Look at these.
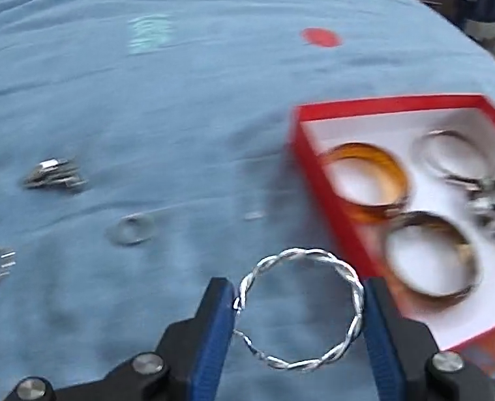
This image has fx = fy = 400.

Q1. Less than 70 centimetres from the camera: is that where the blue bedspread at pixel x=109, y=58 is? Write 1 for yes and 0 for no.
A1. 1

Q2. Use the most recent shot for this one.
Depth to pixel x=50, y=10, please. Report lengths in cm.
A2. 43.8 centimetres.

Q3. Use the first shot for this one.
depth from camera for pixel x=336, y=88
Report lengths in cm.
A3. 37.0 centimetres.

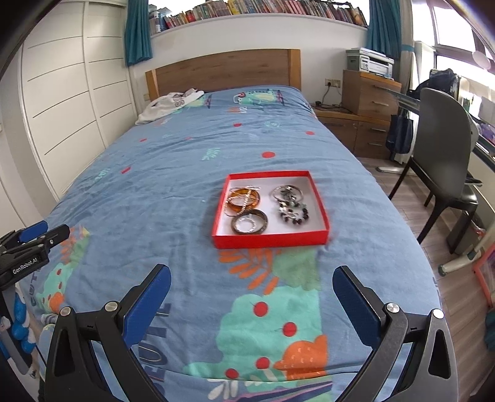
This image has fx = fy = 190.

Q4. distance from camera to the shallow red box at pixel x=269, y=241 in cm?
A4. 32.2 centimetres.

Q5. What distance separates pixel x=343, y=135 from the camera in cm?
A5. 150.7 centimetres.

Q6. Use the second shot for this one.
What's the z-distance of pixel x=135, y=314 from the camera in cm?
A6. 6.2 centimetres.

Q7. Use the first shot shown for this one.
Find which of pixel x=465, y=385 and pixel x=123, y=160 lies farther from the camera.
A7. Pixel x=123, y=160.

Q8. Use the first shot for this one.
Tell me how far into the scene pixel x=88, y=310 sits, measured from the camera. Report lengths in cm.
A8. 21.0 centimetres.

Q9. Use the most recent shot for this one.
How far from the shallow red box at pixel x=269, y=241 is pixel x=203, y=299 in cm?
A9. 14.7 centimetres.

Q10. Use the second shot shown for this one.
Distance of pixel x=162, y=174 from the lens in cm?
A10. 55.4 centimetres.

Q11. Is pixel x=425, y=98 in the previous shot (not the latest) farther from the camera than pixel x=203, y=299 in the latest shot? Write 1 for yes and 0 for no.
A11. 1

